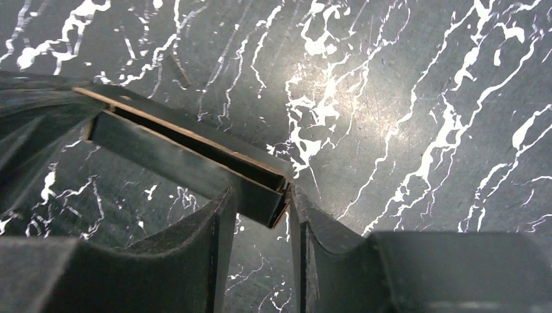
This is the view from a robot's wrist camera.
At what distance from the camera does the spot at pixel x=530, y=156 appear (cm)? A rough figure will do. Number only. 23
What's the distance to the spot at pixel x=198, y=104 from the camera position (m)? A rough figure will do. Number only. 0.24
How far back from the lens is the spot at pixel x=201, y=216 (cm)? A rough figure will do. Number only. 10
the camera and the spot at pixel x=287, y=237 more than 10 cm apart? yep
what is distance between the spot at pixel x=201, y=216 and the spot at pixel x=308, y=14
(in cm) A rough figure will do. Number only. 19
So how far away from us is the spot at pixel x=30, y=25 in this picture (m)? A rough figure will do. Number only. 0.24
